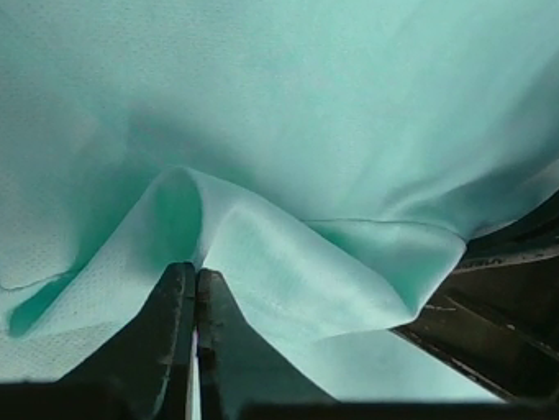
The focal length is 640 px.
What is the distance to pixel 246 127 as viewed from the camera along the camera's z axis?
0.180 m

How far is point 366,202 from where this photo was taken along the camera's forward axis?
23.0 cm

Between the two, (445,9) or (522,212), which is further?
(522,212)

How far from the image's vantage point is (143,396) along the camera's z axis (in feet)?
0.240

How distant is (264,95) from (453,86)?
0.082m

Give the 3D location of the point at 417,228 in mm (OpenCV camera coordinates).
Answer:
(51, 7, 248)

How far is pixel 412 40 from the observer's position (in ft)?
0.668

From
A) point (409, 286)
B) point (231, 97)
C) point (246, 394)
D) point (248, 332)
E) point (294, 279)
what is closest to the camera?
point (246, 394)

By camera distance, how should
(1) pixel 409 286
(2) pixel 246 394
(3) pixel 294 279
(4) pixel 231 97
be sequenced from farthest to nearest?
(1) pixel 409 286
(3) pixel 294 279
(4) pixel 231 97
(2) pixel 246 394

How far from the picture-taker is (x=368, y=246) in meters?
0.236

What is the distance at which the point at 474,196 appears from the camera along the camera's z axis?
267 millimetres

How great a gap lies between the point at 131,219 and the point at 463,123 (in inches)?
5.38

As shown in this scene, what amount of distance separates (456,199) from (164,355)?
7.58 inches

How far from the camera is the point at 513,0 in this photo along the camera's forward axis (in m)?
0.221

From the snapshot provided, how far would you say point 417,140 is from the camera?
231mm

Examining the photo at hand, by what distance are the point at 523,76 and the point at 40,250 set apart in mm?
188

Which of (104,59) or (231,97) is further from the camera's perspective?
(231,97)

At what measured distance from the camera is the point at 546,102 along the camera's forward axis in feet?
0.877

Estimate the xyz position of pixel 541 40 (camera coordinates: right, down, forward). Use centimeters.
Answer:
(9.5, -6.2, 24.3)

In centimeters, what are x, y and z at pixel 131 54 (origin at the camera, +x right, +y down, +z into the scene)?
(-3.5, -3.6, 14.7)

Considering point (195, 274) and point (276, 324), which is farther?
point (276, 324)
